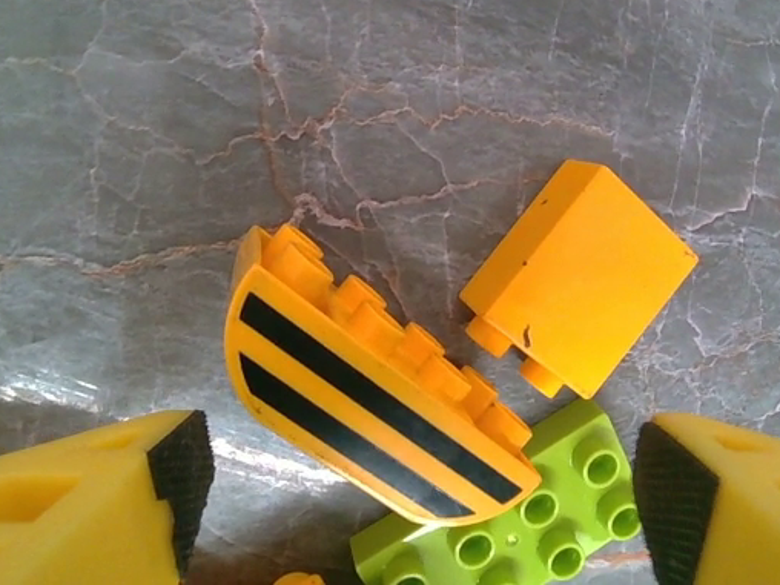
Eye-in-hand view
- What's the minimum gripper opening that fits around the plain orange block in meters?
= 0.034
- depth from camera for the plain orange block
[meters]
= 0.119
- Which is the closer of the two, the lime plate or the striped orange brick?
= striped orange brick
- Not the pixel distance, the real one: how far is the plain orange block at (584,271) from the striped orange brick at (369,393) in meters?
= 0.051
